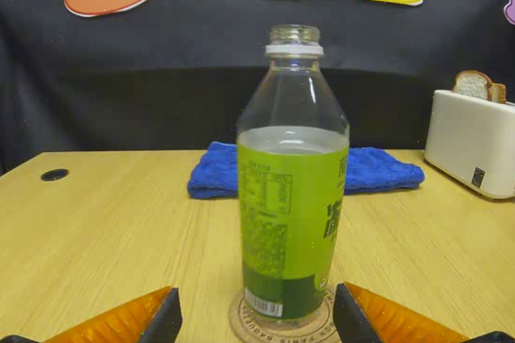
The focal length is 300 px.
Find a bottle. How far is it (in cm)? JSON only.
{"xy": [290, 121], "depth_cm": 12.8}
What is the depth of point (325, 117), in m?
0.13
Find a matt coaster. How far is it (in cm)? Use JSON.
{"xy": [299, 341], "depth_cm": 15.7}
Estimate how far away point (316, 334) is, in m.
0.16
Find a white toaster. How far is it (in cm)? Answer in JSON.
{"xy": [484, 133], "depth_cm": 33.7}
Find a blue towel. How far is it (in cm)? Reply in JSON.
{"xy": [379, 173], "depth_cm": 38.5}
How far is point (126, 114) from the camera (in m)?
0.54
